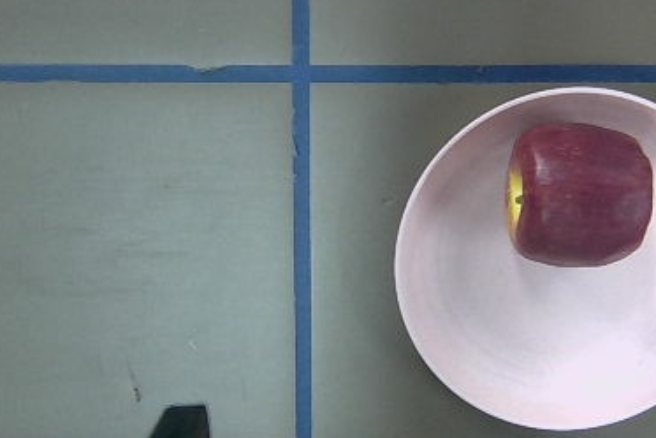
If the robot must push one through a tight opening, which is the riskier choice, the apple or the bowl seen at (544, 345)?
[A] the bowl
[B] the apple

[A] the bowl

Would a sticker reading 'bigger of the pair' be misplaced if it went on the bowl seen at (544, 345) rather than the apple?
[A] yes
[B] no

[B] no

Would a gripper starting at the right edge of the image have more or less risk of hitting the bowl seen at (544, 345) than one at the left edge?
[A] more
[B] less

[A] more

